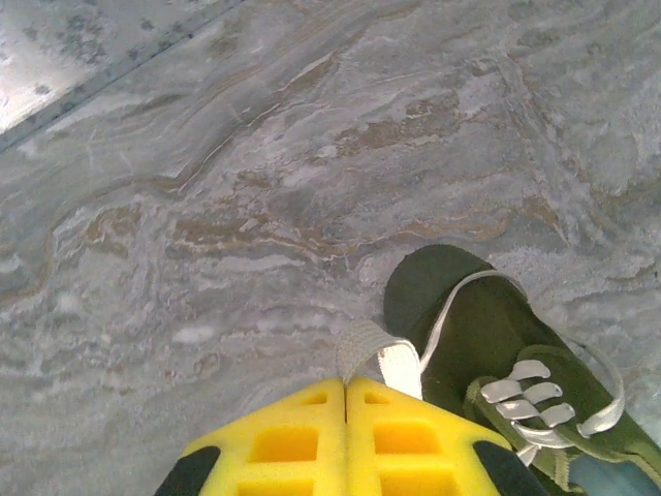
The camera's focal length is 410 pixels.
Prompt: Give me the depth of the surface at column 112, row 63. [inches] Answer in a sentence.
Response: The camera sees the surface at column 112, row 63 at a depth of 16 in.

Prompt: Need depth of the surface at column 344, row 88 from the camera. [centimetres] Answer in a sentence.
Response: The surface at column 344, row 88 appears at a camera distance of 38 cm.

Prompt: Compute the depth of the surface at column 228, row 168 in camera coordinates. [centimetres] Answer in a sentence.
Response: The camera sees the surface at column 228, row 168 at a depth of 36 cm.

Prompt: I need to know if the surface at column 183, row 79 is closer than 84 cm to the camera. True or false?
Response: True.

